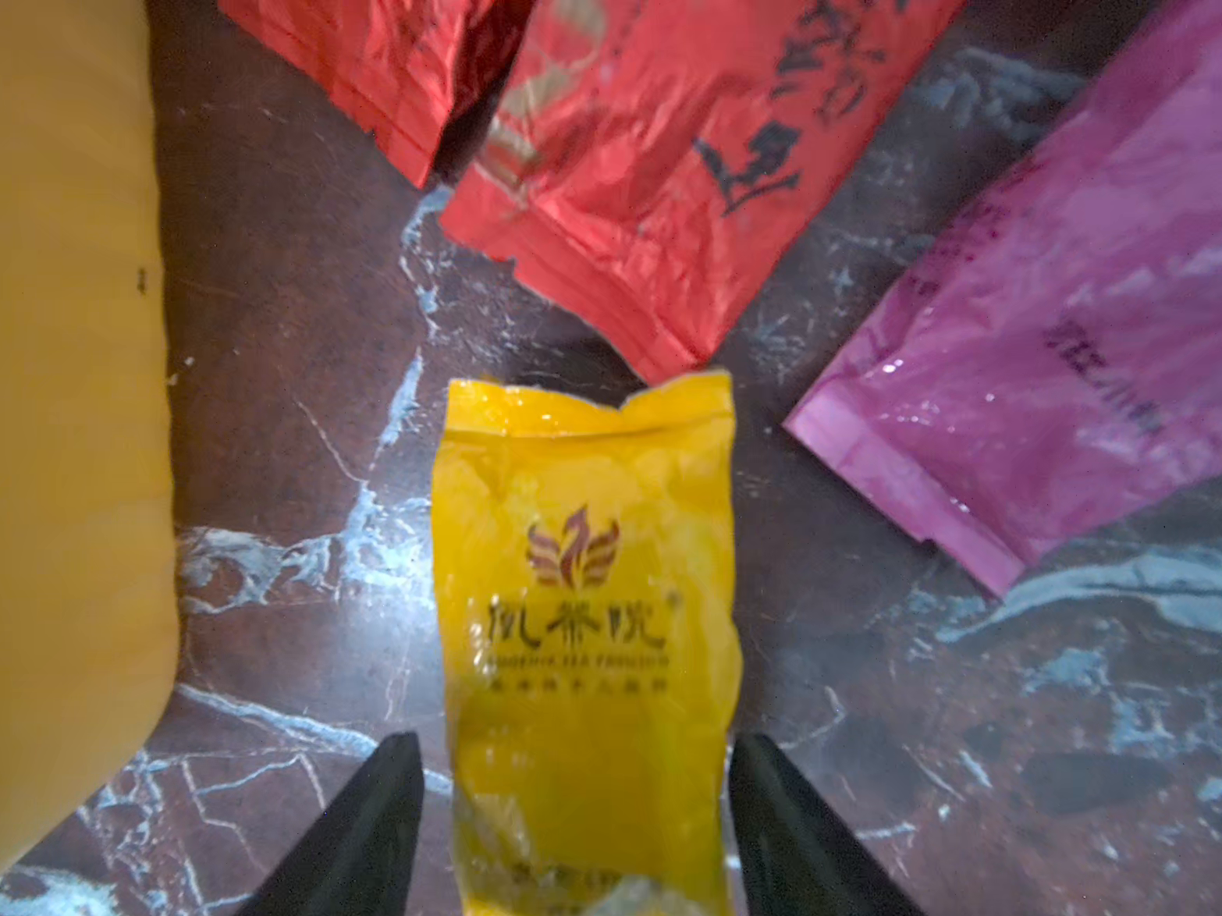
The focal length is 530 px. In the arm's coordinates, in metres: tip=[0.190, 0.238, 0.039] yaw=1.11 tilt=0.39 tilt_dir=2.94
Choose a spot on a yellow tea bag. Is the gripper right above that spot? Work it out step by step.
Yellow tea bag: pixel (583, 495)
Going straight down, the gripper lands at: (576, 760)
Offset right in the image ≈ 0.001 m
Offset up in the image ≈ 0.045 m
Image right, in the arm's axes = (cos(yaw), sin(yaw)) = (cos(1.11), sin(1.11)) = (0.445, 0.896)
Image up, in the arm's axes = (-sin(yaw), cos(yaw)) = (-0.896, 0.445)
Move = offset right * image right + offset up * image up = 0.001 * (0.445, 0.896) + 0.045 * (-0.896, 0.445) = (-0.040, 0.021) m
New position = tip + move = (0.190, 0.238) + (-0.040, 0.021) = (0.150, 0.259) m
Distance to move = sqrt((-0.040)^2 + 0.021^2) = 0.045 m
Lined up (within 0.02 m)? 0.045 >= 0.02, so no
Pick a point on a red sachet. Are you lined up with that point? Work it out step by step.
Red sachet: pixel (687, 122)
Going straight down, the gripper lands at: (576, 760)
Offset right in the image ≈ 0.016 m
Offset up in the image ≈ 0.100 m
Image right, in the arm's axes = (cos(yaw), sin(yaw)) = (cos(1.11), sin(1.11)) = (0.445, 0.896)
Image up, in the arm's axes = (-sin(yaw), cos(yaw)) = (-0.896, 0.445)
Move = offset right * image right + offset up * image up = 0.016 * (0.445, 0.896) + 0.100 * (-0.896, 0.445) = (-0.082, 0.059) m
New position = tip + move = (0.190, 0.238) + (-0.082, 0.059) = (0.108, 0.297) m
Distance to move = sqrt((-0.082)^2 + 0.059^2) = 0.101 m
Lined up (within 0.02 m)? 0.101 >= 0.02, so no
